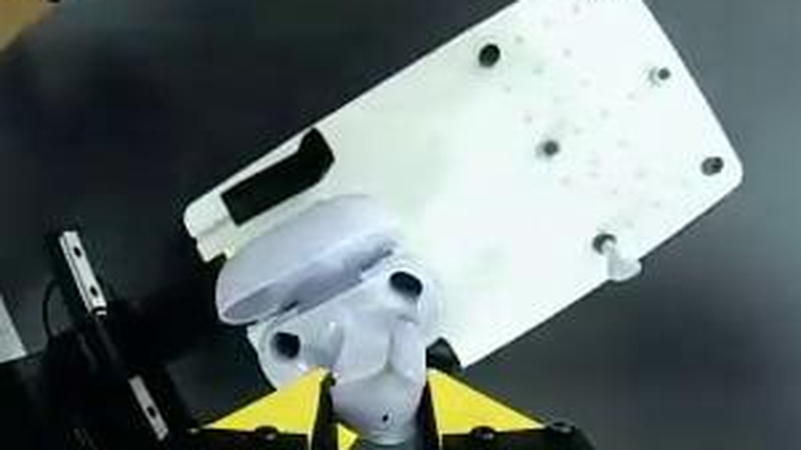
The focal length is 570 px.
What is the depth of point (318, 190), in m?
0.310
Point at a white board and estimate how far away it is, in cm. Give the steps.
Pixel: (565, 142)
Endpoints: (394, 77), (542, 324)
Size in pixels = √((542 - 394)² + (324 - 77)²) = 288 px
Physical size ≈ 15.9 cm
Distance from the camera = focal length · physical size / size in pixels = 570 · 15.9 / 288 = 31.5 cm
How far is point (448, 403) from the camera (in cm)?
10.1
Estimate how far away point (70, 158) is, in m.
0.335
